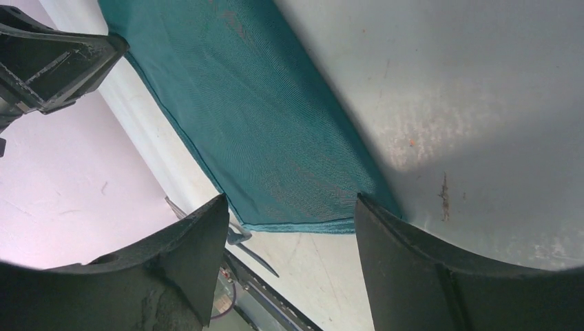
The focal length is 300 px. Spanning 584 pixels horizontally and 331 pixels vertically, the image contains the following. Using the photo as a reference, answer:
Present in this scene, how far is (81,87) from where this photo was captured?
303 millimetres

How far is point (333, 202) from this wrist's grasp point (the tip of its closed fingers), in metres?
0.03

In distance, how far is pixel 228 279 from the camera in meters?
0.70

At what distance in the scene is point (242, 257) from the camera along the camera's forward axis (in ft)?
1.62

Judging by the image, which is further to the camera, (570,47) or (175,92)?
(175,92)

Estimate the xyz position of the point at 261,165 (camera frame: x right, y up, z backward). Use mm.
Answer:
(-24, 0, -211)

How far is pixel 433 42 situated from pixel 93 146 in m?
0.88

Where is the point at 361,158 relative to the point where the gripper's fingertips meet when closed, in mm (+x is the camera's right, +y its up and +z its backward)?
(31, 20, 20)

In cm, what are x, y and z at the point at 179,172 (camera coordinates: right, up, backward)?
(-18.9, -1.0, -48.8)

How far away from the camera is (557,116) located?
2.83 inches

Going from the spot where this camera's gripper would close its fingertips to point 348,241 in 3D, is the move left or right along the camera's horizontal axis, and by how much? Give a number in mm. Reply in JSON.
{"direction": "right", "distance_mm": 35}

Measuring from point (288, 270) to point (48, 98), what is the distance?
288 mm

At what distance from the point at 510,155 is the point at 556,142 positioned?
1.1 centimetres

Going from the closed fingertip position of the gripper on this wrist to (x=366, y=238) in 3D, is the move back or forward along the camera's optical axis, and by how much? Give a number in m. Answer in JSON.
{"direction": "back", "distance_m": 0.023}

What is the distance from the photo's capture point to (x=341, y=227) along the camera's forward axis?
0.17 meters

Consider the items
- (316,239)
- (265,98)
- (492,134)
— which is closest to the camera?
(492,134)

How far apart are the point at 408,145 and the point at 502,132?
0.03m

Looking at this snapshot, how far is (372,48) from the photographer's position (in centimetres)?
9.9

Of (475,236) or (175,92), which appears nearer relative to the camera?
(475,236)

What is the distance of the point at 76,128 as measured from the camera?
73.3 cm

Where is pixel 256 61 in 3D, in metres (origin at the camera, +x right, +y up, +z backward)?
(-0.018, 0.050, -0.144)

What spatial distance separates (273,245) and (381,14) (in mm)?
267

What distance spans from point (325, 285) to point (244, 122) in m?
0.17

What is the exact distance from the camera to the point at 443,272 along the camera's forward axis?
0.06m

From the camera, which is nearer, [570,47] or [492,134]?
[570,47]

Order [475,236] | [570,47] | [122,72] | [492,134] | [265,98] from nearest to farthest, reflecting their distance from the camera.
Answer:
[570,47]
[492,134]
[475,236]
[265,98]
[122,72]

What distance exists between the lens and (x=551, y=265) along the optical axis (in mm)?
95
